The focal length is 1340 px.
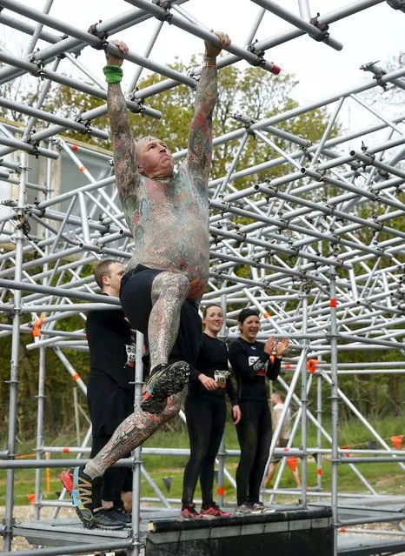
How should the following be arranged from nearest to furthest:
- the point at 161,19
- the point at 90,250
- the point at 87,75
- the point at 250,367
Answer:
1. the point at 161,19
2. the point at 87,75
3. the point at 250,367
4. the point at 90,250

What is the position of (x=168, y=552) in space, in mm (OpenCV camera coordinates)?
(-218, 1737, 8531)

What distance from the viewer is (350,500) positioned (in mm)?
18139

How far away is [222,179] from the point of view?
12.9m

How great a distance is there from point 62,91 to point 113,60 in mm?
29401

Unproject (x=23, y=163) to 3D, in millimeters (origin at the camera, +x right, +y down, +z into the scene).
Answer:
(-1589, -1020, 11962)

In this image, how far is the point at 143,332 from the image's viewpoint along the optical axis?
17.9 ft

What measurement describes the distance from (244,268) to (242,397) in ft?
71.9

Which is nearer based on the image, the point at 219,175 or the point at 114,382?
the point at 114,382

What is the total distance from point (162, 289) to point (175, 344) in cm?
31

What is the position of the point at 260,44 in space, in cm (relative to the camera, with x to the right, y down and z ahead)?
(36, -145, 840)

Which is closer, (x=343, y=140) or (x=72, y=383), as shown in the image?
(x=343, y=140)

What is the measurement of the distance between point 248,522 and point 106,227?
473 centimetres

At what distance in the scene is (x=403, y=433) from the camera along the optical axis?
30884 mm

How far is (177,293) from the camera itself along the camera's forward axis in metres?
5.11

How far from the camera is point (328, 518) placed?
410 inches

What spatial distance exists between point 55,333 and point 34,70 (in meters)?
5.83

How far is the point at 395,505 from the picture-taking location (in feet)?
49.4

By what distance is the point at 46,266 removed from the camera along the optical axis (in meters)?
15.4

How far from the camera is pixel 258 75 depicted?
1604 inches

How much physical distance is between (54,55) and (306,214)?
6845 mm

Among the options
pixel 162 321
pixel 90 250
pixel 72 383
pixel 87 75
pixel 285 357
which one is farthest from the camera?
pixel 72 383

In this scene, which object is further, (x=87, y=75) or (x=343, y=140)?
(x=343, y=140)
